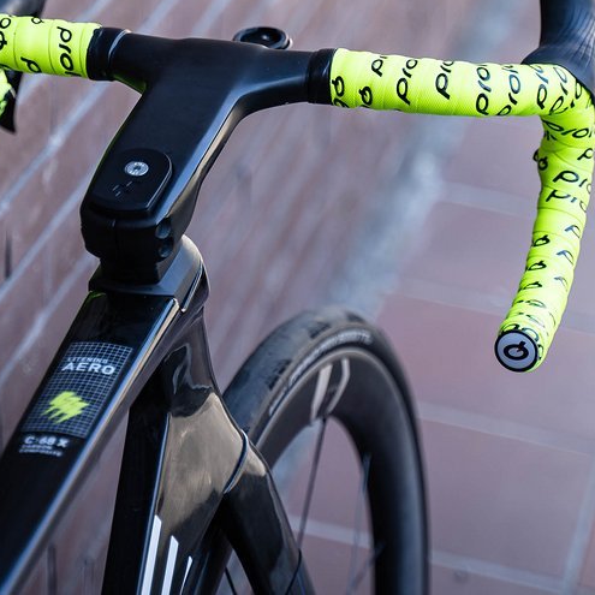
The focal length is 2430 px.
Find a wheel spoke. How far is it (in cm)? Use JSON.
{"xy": [311, 483], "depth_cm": 204.8}
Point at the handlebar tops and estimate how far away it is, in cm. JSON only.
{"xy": [242, 87], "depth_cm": 141.2}
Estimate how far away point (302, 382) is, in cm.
177.6
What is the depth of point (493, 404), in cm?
275.1
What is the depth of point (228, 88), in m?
1.409
